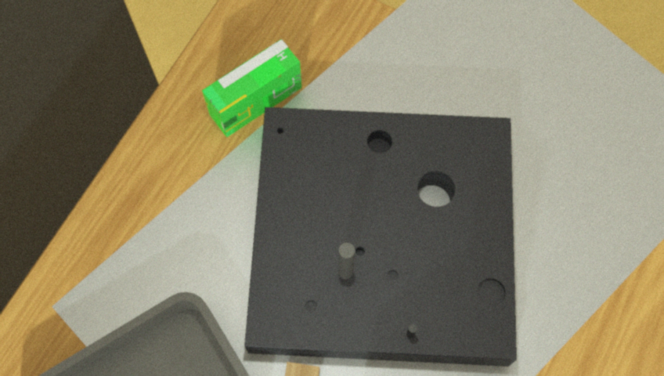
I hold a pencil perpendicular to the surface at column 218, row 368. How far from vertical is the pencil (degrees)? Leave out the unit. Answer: 0
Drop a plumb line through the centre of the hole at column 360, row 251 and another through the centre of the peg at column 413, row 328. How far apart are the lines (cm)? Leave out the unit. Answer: 8.1
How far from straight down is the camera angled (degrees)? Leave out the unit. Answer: 20
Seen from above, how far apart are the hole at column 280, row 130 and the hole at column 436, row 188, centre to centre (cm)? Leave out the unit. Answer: 14.6
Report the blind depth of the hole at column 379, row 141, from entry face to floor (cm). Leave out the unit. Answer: 2.0
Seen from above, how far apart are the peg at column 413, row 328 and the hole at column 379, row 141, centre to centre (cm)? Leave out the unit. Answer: 17.1
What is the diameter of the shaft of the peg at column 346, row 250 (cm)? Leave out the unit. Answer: 1.2
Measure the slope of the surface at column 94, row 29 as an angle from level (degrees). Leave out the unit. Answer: 90
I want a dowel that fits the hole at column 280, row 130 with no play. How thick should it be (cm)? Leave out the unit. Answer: 0.6
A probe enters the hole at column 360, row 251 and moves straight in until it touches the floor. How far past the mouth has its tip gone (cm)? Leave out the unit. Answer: 1.1
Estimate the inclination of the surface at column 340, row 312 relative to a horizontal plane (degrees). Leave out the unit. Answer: 0
